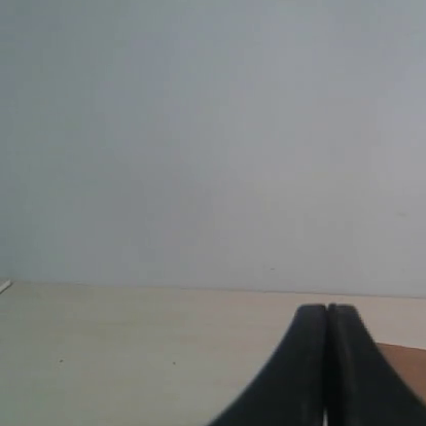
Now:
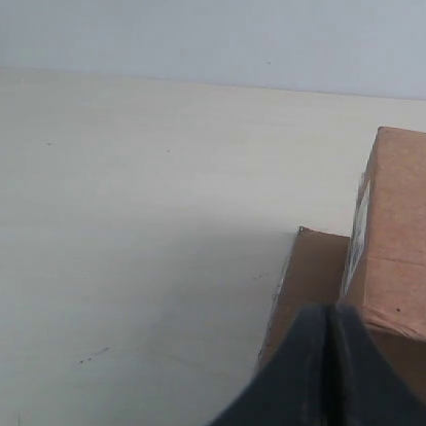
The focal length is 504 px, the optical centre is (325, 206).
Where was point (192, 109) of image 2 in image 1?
[199, 317]
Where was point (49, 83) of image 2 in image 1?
[67, 297]
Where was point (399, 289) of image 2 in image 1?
out of view
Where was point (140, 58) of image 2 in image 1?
[154, 270]
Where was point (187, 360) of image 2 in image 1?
out of view
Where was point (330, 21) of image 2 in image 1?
[327, 233]
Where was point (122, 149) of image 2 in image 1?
[129, 364]
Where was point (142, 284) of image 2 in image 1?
out of view
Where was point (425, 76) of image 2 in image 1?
[416, 277]
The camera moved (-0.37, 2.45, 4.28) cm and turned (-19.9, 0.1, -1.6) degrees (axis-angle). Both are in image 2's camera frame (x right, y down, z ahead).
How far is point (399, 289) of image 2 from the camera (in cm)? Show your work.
In image 1: out of view, so can't triangulate
Depth by eye ≈ 23.0 cm
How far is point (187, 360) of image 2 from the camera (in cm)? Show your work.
In image 1: out of view, so can't triangulate
Depth by eye ≈ 31.4 cm
